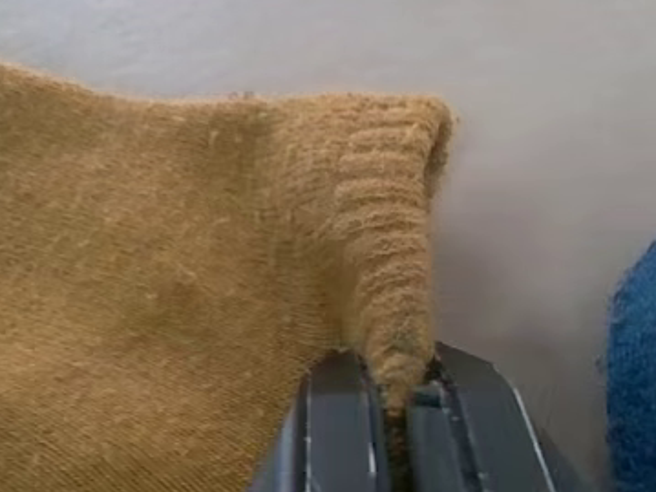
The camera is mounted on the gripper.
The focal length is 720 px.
Distance of the point at (337,485) from the lens?
Answer:
The point at (337,485) sits about 6.4 centimeters away.
Tell me how far into the scene the point at (46,32) sits, measured from the camera.
Answer:
15.7 centimeters, roughly.
distance camera the point at (264,286)
Answer:
Looks like 10.4 centimeters.
The point at (483,476) and the point at (48,141): which one is nearer to the camera?
Answer:
Going with the point at (483,476).
Say the depth of the point at (309,101).
Answer:
I'd estimate 11.3 centimeters.
Quick one: depth of the point at (587,203)?
Answer:
The depth is 11.7 centimeters.
Give an estimate of the distance between the point at (48,141) and the point at (483,476).
Answer:
I get 9.9 centimeters.
What's the straight distance from the point at (337,485) over to the point at (264,286)?
Answer:
Looks like 4.5 centimeters.
